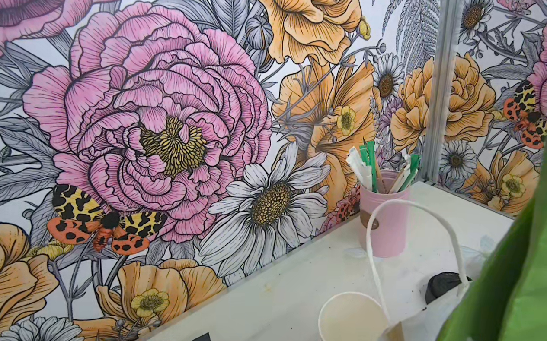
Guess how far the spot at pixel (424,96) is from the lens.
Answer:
It's roughly 80 cm from the lens.
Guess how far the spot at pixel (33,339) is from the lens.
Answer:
It's roughly 50 cm from the lens.
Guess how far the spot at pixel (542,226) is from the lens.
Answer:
It's roughly 9 cm from the lens.
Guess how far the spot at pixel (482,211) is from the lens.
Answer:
It's roughly 69 cm from the lens.
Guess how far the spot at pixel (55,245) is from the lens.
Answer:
It's roughly 48 cm from the lens.
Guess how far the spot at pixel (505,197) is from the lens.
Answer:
It's roughly 72 cm from the lens.
